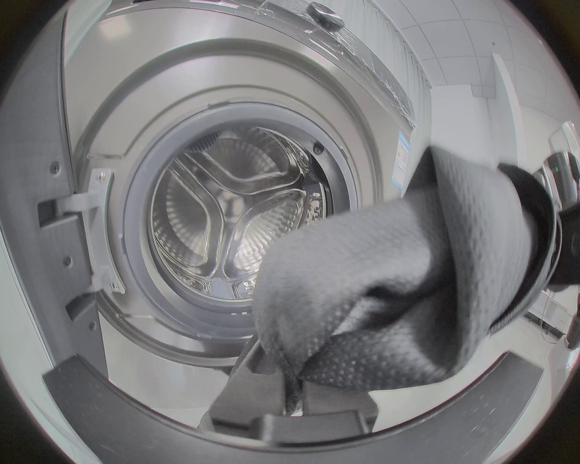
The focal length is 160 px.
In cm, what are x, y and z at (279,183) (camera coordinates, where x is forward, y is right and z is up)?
(47.6, -3.1, 15.0)

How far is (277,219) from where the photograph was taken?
0.506 m

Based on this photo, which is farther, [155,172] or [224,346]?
[224,346]

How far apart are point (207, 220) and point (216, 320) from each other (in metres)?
0.283

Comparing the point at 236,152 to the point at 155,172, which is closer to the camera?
the point at 155,172

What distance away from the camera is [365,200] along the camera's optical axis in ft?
0.841

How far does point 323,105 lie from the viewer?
0.165 metres

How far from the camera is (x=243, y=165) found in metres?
0.403

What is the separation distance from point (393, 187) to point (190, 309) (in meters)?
0.419

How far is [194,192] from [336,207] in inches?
13.85

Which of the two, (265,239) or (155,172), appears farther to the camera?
(265,239)

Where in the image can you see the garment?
(393, 290)

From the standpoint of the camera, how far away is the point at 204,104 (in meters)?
0.110

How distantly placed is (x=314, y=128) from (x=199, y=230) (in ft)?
1.285

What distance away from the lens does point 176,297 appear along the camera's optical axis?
0.598ft

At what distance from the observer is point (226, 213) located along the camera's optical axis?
41.9 centimetres

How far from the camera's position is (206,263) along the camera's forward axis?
428 millimetres

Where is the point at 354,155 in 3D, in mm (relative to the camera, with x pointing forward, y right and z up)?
(215, 99, 116)
